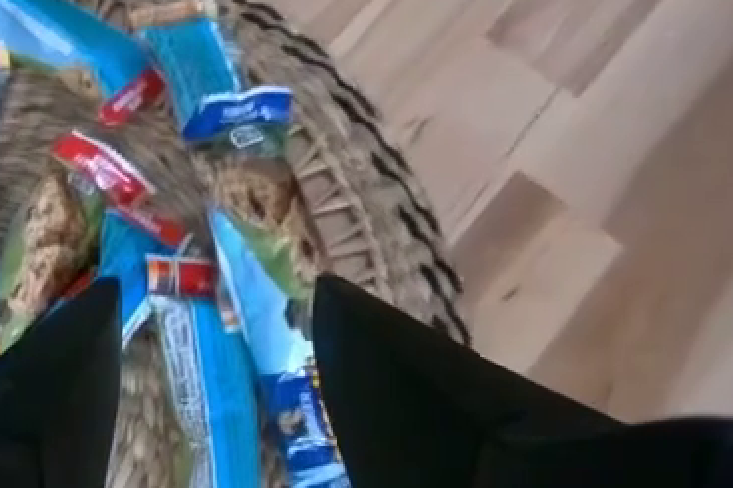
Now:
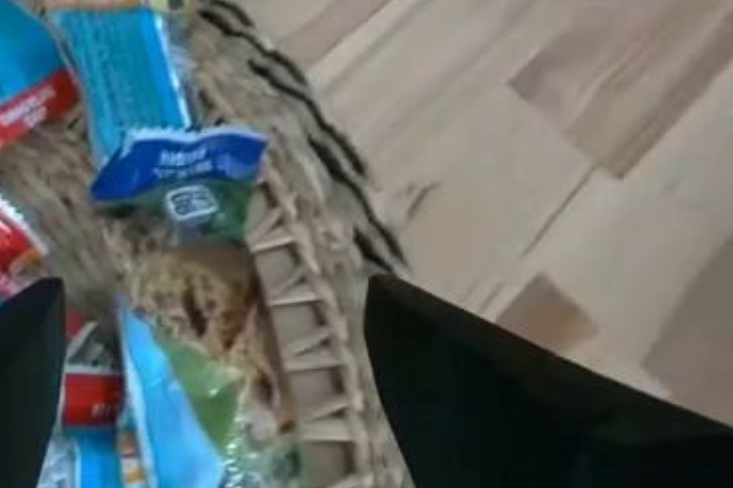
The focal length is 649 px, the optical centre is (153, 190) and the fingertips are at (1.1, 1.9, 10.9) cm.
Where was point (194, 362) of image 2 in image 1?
[259, 237]
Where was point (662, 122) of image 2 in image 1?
[611, 48]
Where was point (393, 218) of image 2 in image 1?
[400, 143]
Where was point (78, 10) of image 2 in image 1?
[157, 26]
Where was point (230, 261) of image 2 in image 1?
[275, 170]
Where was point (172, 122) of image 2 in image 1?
[228, 89]
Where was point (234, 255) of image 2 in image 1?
[278, 167]
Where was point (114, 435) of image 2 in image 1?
[214, 299]
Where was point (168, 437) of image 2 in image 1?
[249, 286]
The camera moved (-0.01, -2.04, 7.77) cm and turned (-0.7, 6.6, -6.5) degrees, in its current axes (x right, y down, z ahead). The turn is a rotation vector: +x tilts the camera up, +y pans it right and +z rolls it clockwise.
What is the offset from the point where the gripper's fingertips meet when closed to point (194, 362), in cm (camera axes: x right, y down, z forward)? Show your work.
Match in image 1: (259, 237)
Lens distortion: small
Without the rotation = (259, 237) rotated by (0.7, -6.6, 6.5) degrees = (178, 236)
Shift in y = 236 - 362 = -126 px
Pixels from centre = 236 - 190 = 46 px
Depth = (focal length * move down - pixels from centre * move ahead) / shift = (649 * (-2.04) - 46 * 7.77) / (-126) = (-1323.96 - 357.42) / (-126) = -1681.38 / (-126) = 13.3 cm
Right of the camera = (x - centre x) * depth / focal length = (194 - 153) * 13.3 / 649 = 0.8 cm
Down from the camera = (y - centre y) * depth / focal length = (362 - 190) * 13.3 / 649 = 3.5 cm
From the fingertips = (right, down, depth) - fingertips = (0.8, 3.5, 13.3) - (1.1, 1.9, 10.9) = (-0.3, 1.6, 2.4) cm
Between the fingers? no
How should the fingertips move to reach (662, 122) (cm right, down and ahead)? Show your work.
Match in image 1: (611, 48)
Lens distortion: small
Without the rotation = (611, 48) rotated by (0.7, -6.6, 6.5) degrees = (520, 95)
Shift in x = 520 - 662 = -142 px
Pixels from centre = 520 - 153 = 367 px
Depth = (focal length * move right - pixels from centre * move ahead) / shift = (649 * (-0.01) - 367 * 7.77) / (-142) = (-6.49 - 2851.59) / (-142) = -2858.08 / (-142) = 20.1 cm
Right of the camera: about 16.0 cm
Down from the camera: about -2.1 cm
From the fingertips = (right, down, depth) - fingertips = (16.0, -2.1, 20.1) - (1.1, 1.9, 10.9) = (14.9, -4.0, 9.2) cm
Between the fingers? no
